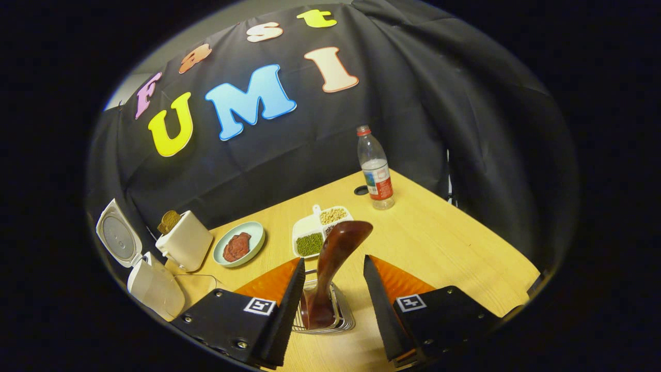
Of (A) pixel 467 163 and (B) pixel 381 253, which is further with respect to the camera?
(A) pixel 467 163

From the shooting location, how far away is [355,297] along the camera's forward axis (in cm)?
20.3

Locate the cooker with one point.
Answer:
(155,287)

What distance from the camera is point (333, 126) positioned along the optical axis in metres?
0.621

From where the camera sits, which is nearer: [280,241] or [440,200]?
[440,200]

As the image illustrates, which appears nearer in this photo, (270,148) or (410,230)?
(410,230)

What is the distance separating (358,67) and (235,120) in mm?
581

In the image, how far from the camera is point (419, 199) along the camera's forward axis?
0.361 m

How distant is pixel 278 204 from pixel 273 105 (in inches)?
17.61

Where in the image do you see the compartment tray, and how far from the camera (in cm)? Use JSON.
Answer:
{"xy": [316, 235], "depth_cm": 36.5}

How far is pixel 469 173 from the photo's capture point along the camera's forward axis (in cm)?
44.2

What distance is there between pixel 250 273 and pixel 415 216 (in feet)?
1.353

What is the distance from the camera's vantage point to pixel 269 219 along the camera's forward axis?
53.0cm

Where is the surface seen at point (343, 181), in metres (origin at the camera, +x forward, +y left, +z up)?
(0.601, -0.040, 0.029)

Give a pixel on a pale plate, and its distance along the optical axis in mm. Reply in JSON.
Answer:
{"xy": [256, 238], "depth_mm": 431}

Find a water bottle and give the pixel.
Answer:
[376,170]

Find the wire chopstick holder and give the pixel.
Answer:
(343, 320)

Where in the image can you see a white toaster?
(185, 245)

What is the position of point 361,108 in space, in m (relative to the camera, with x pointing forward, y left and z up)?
(0.608, -0.121, 0.379)

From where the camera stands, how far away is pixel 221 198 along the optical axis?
637 millimetres

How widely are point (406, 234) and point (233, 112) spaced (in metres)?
0.741

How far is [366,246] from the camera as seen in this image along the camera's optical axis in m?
0.299

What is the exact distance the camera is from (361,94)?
584mm
